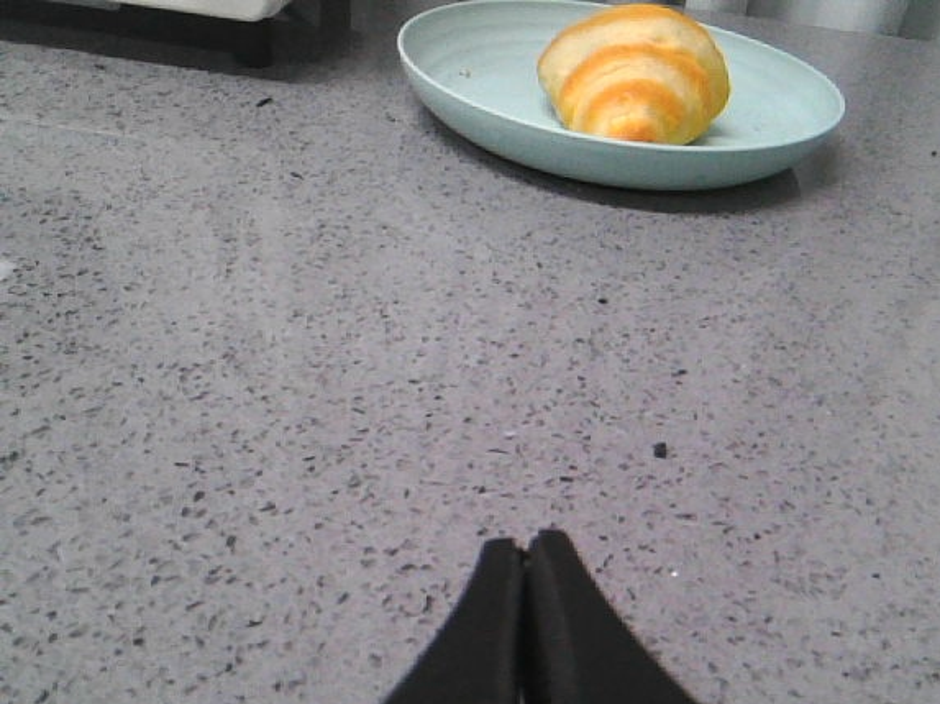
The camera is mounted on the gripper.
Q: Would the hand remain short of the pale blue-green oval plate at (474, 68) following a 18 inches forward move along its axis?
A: no
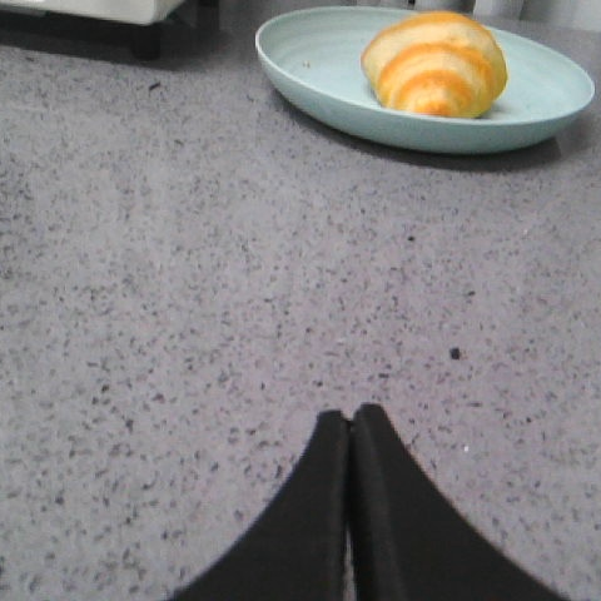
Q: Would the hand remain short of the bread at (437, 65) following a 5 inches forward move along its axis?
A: yes
